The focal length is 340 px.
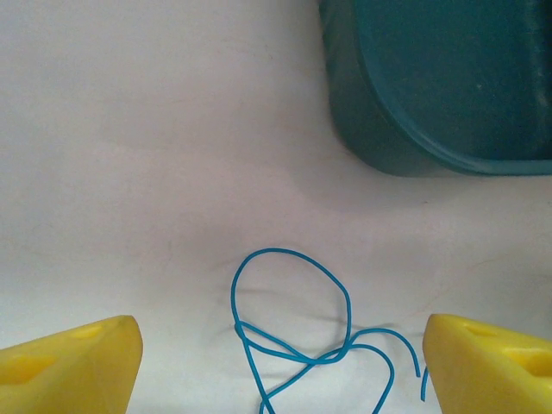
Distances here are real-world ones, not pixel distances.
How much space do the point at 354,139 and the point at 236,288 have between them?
9.0 centimetres

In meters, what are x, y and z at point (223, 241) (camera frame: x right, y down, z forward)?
(-0.025, 0.016, 0.161)

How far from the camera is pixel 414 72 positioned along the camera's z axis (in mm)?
189

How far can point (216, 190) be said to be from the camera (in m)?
0.163

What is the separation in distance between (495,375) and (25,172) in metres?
0.181

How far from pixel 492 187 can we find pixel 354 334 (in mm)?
116

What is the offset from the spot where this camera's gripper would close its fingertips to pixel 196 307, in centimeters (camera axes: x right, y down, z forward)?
(-3.8, 1.2, 6.2)

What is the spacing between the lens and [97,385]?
0.243ft

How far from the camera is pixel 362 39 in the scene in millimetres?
114

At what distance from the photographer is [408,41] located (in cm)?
19.0

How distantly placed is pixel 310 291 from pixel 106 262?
0.095 m

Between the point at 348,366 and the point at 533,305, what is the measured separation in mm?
115

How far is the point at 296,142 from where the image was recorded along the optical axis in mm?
174

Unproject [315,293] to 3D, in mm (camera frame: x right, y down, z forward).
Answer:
(19, 43, 167)

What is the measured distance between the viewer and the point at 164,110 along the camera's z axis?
0.163 m

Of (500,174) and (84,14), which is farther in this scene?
(84,14)

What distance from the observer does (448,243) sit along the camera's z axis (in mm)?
184

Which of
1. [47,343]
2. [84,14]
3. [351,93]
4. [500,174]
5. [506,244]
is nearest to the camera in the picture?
[47,343]

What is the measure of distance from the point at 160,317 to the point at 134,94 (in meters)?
0.105

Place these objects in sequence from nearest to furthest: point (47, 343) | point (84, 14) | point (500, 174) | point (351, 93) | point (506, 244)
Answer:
point (47, 343) → point (500, 174) → point (351, 93) → point (84, 14) → point (506, 244)

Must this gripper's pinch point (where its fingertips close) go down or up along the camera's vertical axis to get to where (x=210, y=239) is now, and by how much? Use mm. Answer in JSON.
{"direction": "up", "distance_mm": 19}

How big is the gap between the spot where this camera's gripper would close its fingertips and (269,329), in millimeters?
71

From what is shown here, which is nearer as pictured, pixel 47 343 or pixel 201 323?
pixel 47 343

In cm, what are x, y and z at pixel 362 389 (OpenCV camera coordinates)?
(4.3, 9.0, 16.6)

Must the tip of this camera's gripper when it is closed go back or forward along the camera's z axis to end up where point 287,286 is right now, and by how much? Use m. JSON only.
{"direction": "forward", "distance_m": 0.071}

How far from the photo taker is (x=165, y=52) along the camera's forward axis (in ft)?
0.544

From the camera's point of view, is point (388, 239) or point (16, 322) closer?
point (16, 322)
